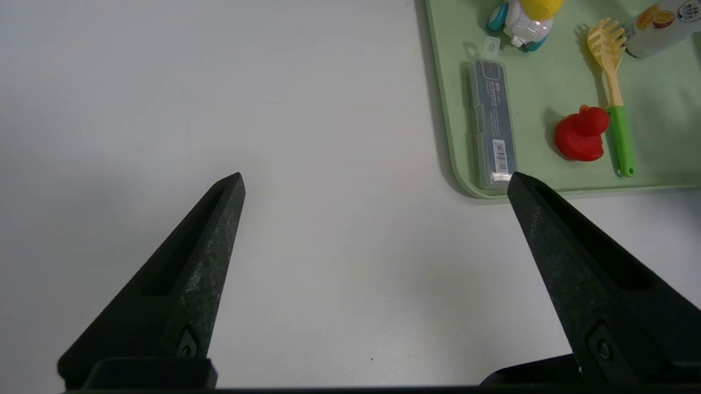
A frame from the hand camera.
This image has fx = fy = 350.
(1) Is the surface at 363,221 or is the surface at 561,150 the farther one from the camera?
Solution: the surface at 561,150
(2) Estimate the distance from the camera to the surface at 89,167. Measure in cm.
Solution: 24.9 centimetres
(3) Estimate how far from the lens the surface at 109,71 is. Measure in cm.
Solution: 26.5 centimetres
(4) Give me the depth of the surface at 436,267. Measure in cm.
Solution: 29.8 centimetres
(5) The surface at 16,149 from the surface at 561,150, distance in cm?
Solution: 45.5 centimetres
